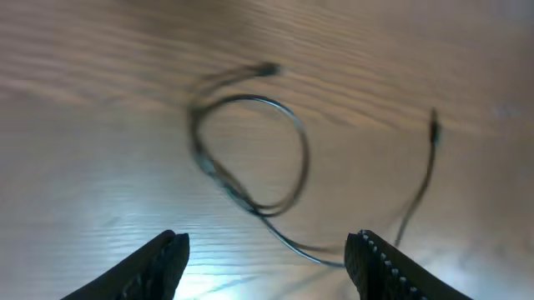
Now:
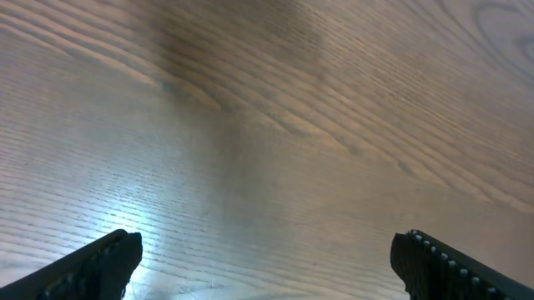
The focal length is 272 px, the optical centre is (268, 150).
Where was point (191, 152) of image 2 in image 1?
[75, 160]
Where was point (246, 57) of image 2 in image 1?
[109, 40]
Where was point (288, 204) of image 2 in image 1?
[208, 189]
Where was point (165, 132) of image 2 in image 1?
[35, 146]
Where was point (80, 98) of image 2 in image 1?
out of view
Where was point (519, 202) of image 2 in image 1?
[470, 125]
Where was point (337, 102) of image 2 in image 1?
[235, 66]
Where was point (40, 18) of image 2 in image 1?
out of view
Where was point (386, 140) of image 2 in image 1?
[305, 94]
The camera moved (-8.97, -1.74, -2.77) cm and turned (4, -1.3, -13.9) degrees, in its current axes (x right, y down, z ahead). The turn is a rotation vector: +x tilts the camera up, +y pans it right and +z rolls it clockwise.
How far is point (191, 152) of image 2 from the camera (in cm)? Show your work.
Match in image 1: (75, 160)
Lens distortion: small
With the camera's turn undone = (75, 160) rotated by (-4, 1.3, 13.9) degrees = (85, 133)
Shift in x = 85 - 191 = -106 px
Pixels from centre = 85 - 268 = -183 px
Depth = (focal length * move right - pixels from centre * move ahead) / shift = (272 * (-8.97) - (-183) * (-2.77)) / (-106) = (-2439.84 - 506.91) / (-106) = -2946.75 / (-106) = 27.8 cm
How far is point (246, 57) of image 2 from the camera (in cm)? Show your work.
Match in image 1: (109, 40)
Lens distortion: small
With the camera's turn undone = (109, 40) rotated by (-4, 1.3, 13.9) degrees = (149, 30)
Shift in x = 149 - 246 = -97 px
Pixels from centre = 149 - 268 = -119 px
Depth = (focal length * move right - pixels from centre * move ahead) / shift = (272 * (-8.97) - (-119) * (-2.77)) / (-97) = (-2439.84 - 329.63) / (-97) = -2769.47 / (-97) = 28.6 cm
